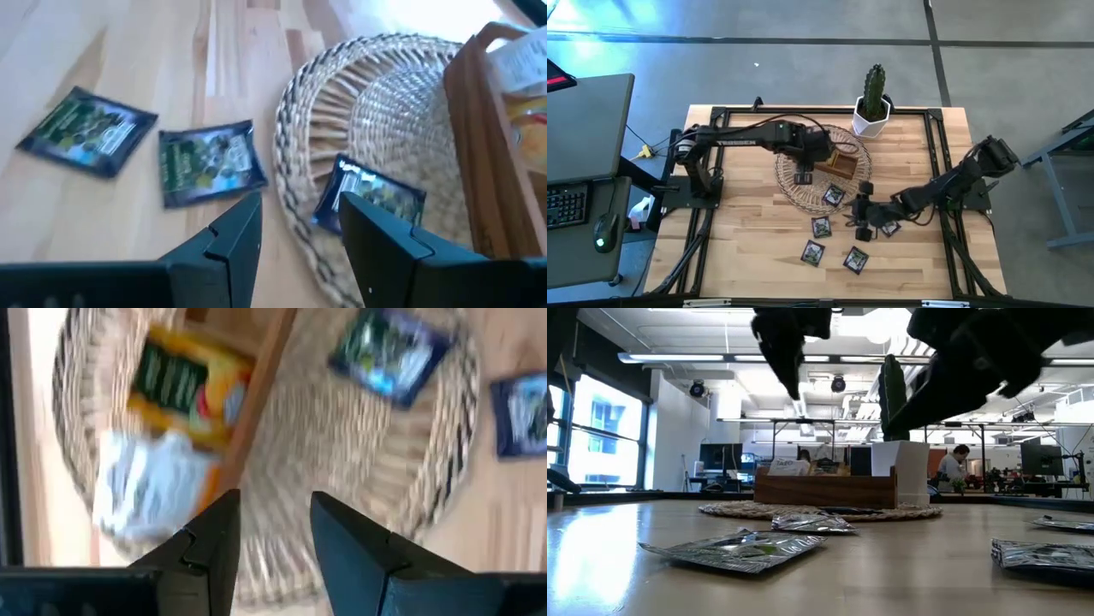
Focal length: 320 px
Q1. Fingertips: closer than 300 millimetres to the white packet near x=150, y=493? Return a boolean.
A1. True

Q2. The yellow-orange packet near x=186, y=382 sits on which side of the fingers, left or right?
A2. Left

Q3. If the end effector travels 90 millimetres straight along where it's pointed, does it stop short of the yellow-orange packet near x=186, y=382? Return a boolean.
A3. True

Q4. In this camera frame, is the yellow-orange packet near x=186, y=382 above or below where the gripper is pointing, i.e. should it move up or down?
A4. Up

